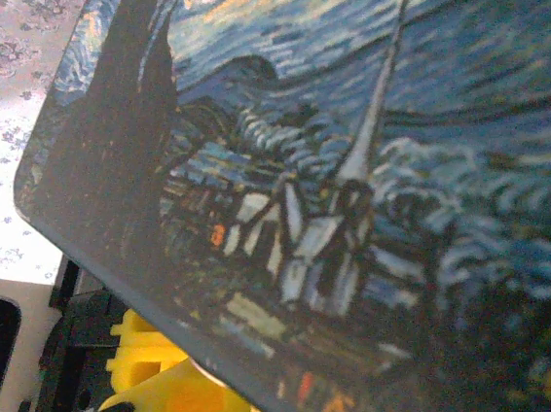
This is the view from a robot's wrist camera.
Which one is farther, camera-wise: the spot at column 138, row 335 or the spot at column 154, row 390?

the spot at column 138, row 335

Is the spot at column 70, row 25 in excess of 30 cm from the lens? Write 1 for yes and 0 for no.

1

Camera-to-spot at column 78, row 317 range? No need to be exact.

~13 cm

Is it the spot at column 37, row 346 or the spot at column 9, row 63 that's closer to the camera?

the spot at column 37, row 346

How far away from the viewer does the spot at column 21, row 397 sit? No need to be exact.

~13 cm

